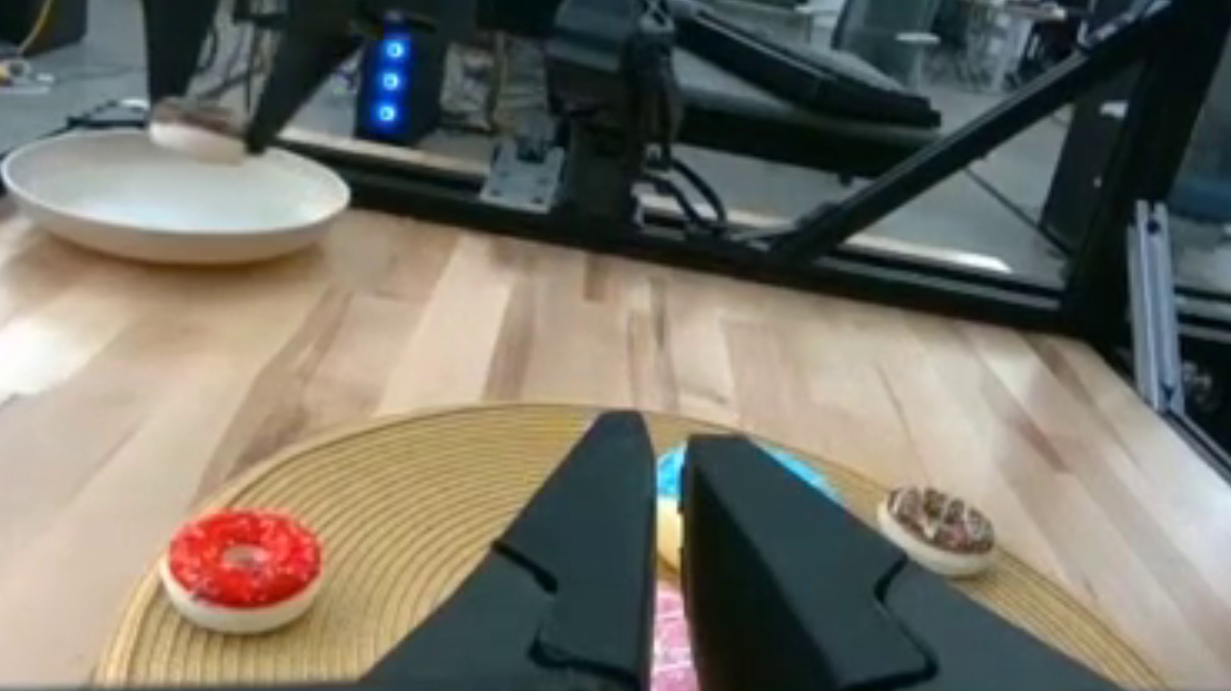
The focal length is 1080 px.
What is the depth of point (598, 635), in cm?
6.3
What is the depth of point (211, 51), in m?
0.490
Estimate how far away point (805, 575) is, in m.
0.072
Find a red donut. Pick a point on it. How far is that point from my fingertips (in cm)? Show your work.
Where the fingertips would meet: pixel (679, 466), depth ~ 11.0 cm
Red donut: pixel (241, 565), depth ~ 33.1 cm
Ahead = object depth - fingertip depth = 33.1 - 11.0 = 22.1 cm
Right of the fingertips ~ -11.4 cm
Down from the fingertips ~ 6.9 cm
Straight-line distance = sqrt(ahead**2 + right**2 + down**2) = sqrt(22.1**2 + (-11.4)**2 + 6.9**2) = 25.8 cm
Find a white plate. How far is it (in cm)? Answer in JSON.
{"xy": [255, 198], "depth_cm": 65.3}
